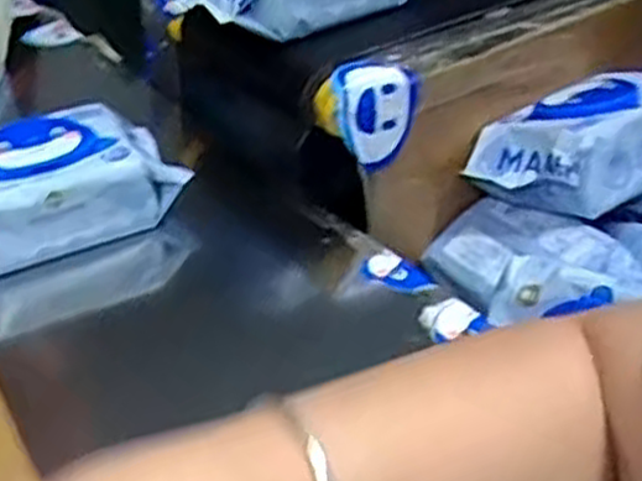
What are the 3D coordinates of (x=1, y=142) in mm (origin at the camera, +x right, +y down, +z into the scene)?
(-259, -80, 745)

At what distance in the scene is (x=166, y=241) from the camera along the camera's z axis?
0.811 meters

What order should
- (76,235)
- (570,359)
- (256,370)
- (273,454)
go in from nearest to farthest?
(273,454)
(570,359)
(76,235)
(256,370)

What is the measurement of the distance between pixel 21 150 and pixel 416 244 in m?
0.376

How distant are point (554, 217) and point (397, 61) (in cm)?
19.0

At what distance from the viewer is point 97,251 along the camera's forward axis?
76.6 centimetres

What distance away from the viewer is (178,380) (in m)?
1.047

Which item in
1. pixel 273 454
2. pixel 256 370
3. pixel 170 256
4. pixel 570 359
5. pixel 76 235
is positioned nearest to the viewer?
pixel 273 454

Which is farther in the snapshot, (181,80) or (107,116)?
(181,80)

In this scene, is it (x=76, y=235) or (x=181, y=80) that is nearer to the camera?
(x=76, y=235)

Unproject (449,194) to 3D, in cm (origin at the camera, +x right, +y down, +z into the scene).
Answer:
(12.1, -4.3, 91.0)

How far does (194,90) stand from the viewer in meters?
1.004

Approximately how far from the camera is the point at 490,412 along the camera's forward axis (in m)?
0.322

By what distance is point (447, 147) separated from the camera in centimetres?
88.2

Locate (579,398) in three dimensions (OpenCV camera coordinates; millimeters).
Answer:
(86, 53, 323)

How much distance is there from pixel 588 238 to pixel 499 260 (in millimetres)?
74

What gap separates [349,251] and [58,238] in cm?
23.8

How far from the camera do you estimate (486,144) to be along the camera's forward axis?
2.943 ft

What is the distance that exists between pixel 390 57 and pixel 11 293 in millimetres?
372

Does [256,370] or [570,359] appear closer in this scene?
[570,359]

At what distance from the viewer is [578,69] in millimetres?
985

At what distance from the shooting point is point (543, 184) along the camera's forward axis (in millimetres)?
825

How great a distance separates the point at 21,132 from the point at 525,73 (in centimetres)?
46.6
